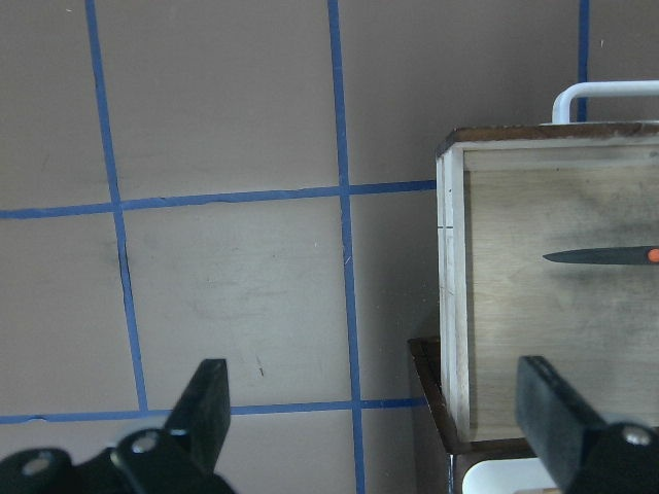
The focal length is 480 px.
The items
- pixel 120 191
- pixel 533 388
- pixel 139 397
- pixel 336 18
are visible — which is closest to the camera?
pixel 533 388

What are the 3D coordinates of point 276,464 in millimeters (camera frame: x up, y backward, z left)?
(-250, -549, 70)

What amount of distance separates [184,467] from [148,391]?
506mm

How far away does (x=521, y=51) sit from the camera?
1.548ft

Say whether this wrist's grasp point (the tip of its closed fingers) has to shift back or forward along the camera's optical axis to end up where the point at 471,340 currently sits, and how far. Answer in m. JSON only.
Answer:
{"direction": "forward", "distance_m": 0.231}

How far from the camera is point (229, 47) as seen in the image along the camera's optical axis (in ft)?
1.573

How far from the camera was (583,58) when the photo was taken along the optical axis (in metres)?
0.471

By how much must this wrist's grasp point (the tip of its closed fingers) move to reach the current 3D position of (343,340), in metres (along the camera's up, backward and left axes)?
(-0.064, -0.365, 0.006)

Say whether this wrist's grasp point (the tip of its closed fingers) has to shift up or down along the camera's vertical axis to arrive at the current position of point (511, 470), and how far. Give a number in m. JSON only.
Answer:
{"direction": "down", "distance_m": 0.102}

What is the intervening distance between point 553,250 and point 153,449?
0.360 m

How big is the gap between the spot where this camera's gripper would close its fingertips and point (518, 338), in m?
0.268

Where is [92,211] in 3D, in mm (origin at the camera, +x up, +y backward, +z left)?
(36, -510, 260)

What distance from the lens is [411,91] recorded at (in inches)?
18.93

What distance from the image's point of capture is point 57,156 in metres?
0.502

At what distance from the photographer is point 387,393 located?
53.2 cm

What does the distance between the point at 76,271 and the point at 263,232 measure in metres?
0.209

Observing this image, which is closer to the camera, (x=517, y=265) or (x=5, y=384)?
(x=517, y=265)

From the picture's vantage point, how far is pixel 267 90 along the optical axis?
0.485m

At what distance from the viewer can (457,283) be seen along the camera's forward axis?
1.129 feet

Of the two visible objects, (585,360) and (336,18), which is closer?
(585,360)

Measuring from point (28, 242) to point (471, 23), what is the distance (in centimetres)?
51.3

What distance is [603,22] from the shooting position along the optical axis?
465 millimetres

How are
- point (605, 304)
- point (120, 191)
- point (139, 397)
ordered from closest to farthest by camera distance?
point (605, 304)
point (120, 191)
point (139, 397)

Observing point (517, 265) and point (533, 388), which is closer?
point (533, 388)

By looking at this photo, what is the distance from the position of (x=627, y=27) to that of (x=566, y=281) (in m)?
0.272

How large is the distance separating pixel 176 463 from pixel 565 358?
0.369 m

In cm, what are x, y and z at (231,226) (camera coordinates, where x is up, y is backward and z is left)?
(2.0, -50.8, 11.3)
